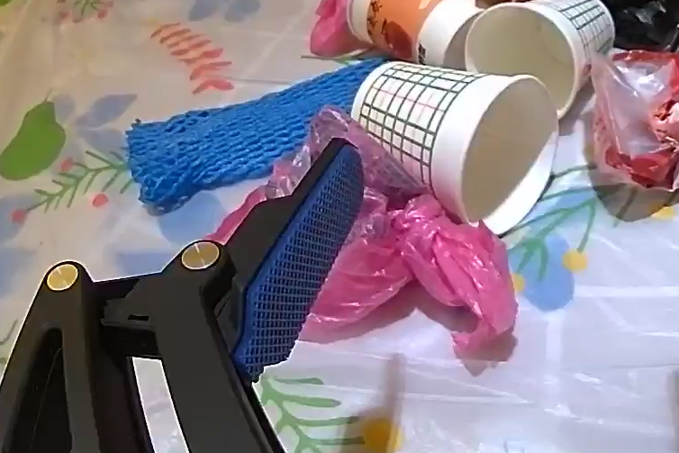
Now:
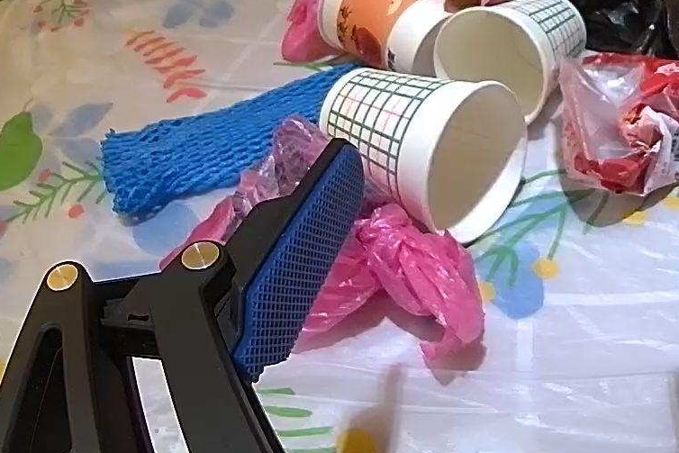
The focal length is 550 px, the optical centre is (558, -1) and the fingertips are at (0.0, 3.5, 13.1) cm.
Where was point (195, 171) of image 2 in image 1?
[223, 162]
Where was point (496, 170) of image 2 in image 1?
[528, 164]
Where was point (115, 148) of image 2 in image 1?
[140, 138]
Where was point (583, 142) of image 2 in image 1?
[615, 136]
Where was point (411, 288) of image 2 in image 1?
[444, 278]
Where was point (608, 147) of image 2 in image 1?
[638, 142]
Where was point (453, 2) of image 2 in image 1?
out of view
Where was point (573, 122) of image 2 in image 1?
[604, 116]
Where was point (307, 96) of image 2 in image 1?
[335, 89]
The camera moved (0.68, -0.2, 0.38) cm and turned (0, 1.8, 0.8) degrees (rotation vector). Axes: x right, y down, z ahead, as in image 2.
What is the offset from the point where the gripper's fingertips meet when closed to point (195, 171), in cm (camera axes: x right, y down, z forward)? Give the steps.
In image 1: (223, 162)
Lens distortion: too large to triangulate
Depth by eye ~ 21.6 cm
Right of the camera ~ -17.7 cm
Down from the camera ~ 8.4 cm
From the fingertips = (right, down, depth) - fingertips = (-17.7, 8.4, 21.6) - (0.0, 3.5, 13.1) = (-17.7, 4.9, 8.5) cm
If I closed now, would that point be between the fingertips? no
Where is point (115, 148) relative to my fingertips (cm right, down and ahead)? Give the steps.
In image 1: (140, 138)
Lens distortion: too large to triangulate
Depth by eye ~ 21.8 cm
Right of the camera ~ -24.1 cm
Down from the camera ~ 8.1 cm
From the fingertips = (right, down, depth) - fingertips = (-24.1, 8.1, 21.8) - (0.0, 3.5, 13.1) = (-24.1, 4.6, 8.7) cm
If I closed now, would that point be between the fingertips? no
